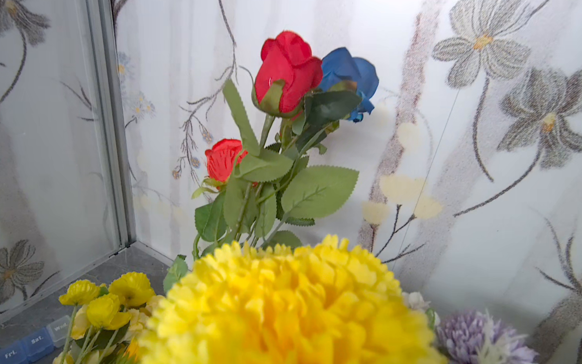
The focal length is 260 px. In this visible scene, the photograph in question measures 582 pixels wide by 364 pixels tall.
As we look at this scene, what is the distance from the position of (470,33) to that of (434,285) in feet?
1.044

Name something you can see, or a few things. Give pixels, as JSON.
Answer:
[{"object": "bloom", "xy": [291, 338]}]

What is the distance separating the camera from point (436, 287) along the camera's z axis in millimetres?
397

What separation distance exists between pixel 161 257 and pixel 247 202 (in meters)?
0.522

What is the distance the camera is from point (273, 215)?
230 millimetres

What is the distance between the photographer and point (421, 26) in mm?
313

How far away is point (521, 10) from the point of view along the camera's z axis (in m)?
0.274

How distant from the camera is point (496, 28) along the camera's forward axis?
0.939ft

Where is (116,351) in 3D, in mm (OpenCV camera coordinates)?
(-244, 221, 377)

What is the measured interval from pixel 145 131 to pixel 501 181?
61.0cm

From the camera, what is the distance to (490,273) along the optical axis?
0.360 m

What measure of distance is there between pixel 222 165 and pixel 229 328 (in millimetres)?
237

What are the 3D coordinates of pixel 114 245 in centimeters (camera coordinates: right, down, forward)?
(-42.3, 14.1, 64.2)

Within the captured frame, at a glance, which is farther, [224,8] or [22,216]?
[22,216]

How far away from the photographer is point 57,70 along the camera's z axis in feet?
1.511

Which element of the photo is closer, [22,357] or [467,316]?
[467,316]

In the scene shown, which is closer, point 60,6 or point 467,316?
point 467,316

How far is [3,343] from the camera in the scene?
42.0cm
